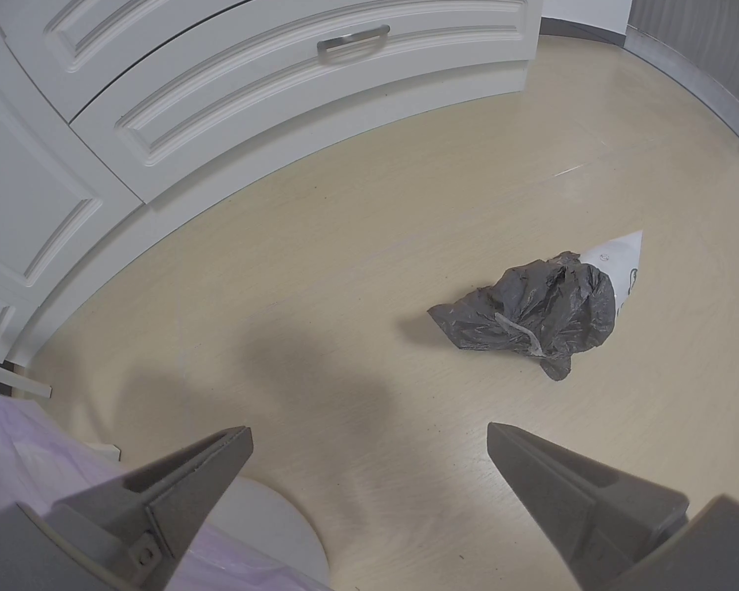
The actual distance between the point at column 211, row 216 and the point at column 337, row 419 is close to 39.3 centimeters.
Between the point at column 459, row 116 and the point at column 490, row 508, the one that comes first in depth is the point at column 490, row 508.
Of the point at column 250, row 305 and the point at column 337, row 419, nearest the camera position is the point at column 337, row 419.
The depth at the point at column 511, row 498 is 17.1 centimeters.
Looking at the point at column 498, row 520 and the point at column 211, row 216, what sits nearer the lens is the point at column 498, row 520.
